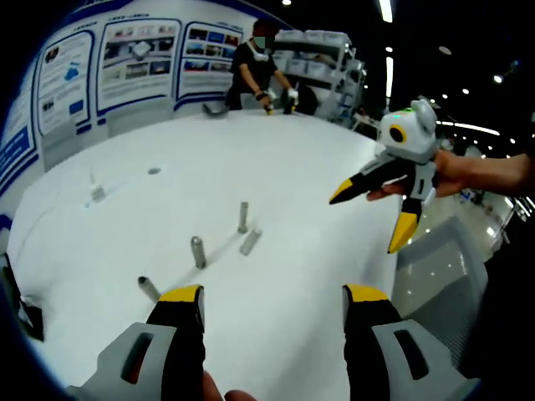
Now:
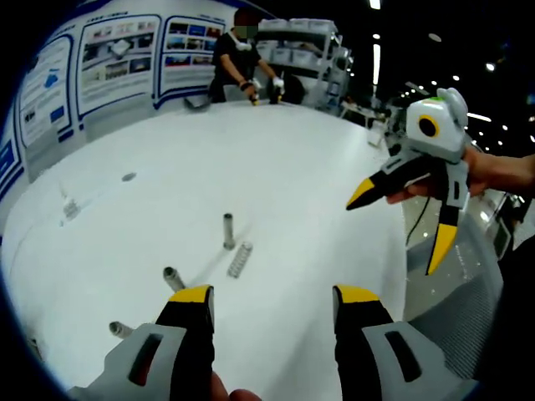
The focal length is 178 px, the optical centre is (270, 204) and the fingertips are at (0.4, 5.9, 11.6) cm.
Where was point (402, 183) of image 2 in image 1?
[380, 183]
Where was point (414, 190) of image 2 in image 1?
[389, 188]
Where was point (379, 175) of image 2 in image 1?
[358, 176]
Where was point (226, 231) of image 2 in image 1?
[241, 218]
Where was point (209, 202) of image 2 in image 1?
[226, 195]
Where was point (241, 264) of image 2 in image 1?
[250, 246]
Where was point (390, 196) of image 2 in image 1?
[369, 194]
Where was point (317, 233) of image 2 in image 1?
[318, 227]
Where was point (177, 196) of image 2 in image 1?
[198, 189]
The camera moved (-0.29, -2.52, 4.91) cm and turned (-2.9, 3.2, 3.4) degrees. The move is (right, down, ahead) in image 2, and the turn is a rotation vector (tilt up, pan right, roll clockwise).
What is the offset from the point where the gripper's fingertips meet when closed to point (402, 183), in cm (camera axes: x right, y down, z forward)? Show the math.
Match in image 1: (380, 183)
Lens distortion: too large to triangulate
Estimated depth: about 17.6 cm
Right of the camera: about 16.5 cm
Down from the camera: about -2.7 cm
Offset = (right, down, depth) - fingertips = (16.5, -2.7, 17.6) - (0.4, 5.9, 11.6) = (16.1, -8.6, 6.0) cm
Between the fingers? no
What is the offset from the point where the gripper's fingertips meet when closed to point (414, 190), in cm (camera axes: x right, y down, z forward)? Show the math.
Match in image 1: (389, 188)
Lens distortion: too large to triangulate
Estimated depth: about 17.3 cm
Right of the camera: about 18.5 cm
Down from the camera: about -1.9 cm
Offset = (right, down, depth) - fingertips = (18.5, -1.9, 17.3) - (0.4, 5.9, 11.6) = (18.1, -7.8, 5.7) cm
Between the fingers? no
